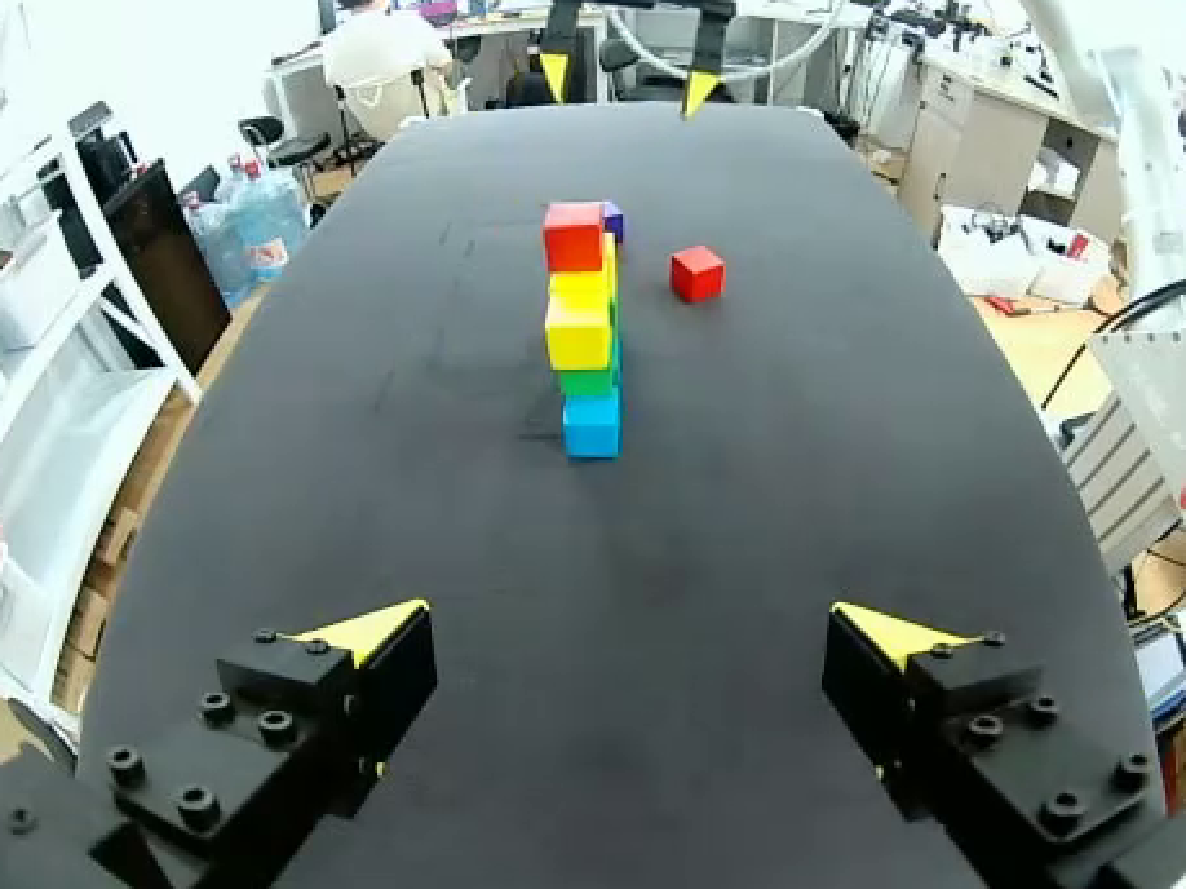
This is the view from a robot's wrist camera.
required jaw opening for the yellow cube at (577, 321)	3.3 cm
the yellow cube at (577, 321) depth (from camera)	27.3 cm
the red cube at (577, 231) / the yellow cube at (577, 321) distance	5.2 cm
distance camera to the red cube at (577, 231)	28.0 cm
